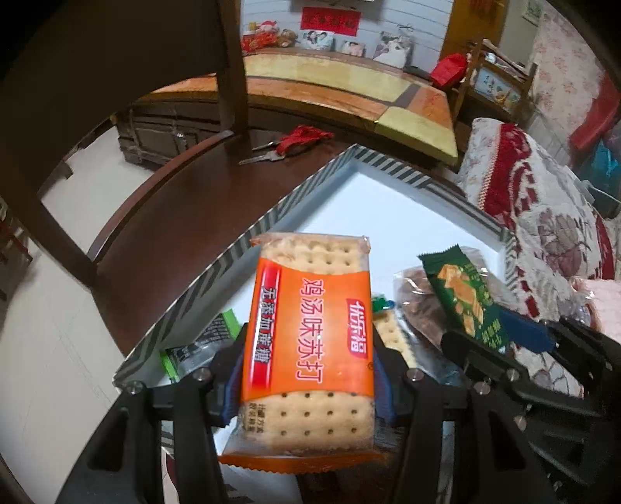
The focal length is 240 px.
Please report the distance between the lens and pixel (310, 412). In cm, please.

7.9

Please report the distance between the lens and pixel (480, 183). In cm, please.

33.2

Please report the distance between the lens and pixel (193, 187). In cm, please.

25.2

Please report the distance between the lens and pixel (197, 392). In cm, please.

6.5

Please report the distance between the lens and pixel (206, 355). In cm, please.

12.4

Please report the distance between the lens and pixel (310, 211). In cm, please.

22.8

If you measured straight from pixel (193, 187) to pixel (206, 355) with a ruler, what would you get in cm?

21.1

